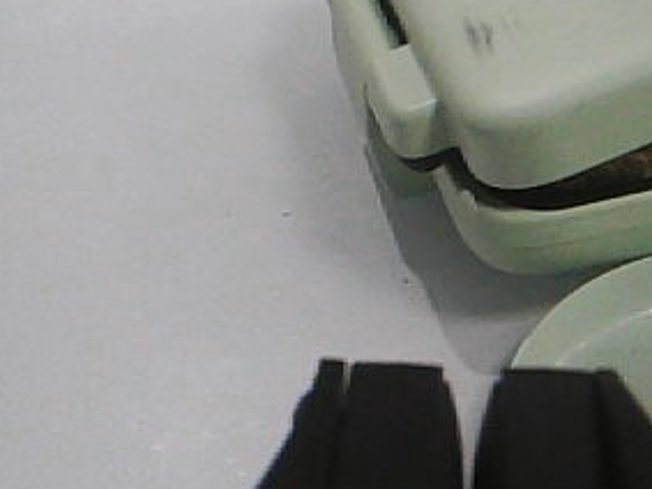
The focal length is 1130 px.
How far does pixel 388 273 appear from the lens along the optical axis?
47.6 cm

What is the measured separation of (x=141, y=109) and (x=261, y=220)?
4.73 inches

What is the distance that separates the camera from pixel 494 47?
0.41 meters

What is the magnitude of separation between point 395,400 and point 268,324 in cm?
35.7

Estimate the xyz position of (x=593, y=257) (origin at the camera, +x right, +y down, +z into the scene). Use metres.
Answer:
(0.101, 0.005, 0.420)

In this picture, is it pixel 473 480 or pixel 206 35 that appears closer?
pixel 473 480

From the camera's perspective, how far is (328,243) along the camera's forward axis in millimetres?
496

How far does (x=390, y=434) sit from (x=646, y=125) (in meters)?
0.31

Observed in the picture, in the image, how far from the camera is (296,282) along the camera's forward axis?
0.48m

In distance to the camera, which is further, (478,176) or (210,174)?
(210,174)

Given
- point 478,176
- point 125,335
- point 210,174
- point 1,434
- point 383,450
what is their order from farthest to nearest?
1. point 210,174
2. point 125,335
3. point 1,434
4. point 478,176
5. point 383,450

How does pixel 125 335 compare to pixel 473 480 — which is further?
pixel 125 335

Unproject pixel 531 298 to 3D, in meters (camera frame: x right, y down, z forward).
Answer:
(0.083, 0.022, 0.453)

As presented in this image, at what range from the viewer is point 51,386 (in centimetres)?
45.3

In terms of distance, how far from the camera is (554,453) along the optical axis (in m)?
0.10

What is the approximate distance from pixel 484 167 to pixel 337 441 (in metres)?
0.30

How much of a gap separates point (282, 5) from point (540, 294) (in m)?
0.29

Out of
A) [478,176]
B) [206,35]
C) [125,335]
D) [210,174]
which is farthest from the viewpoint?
[206,35]

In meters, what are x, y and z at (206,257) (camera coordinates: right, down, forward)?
(-0.051, 0.005, 0.500)

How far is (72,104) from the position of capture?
608 millimetres

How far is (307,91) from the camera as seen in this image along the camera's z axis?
593 millimetres

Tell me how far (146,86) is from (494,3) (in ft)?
0.80

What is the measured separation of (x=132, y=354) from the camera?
18.14 inches
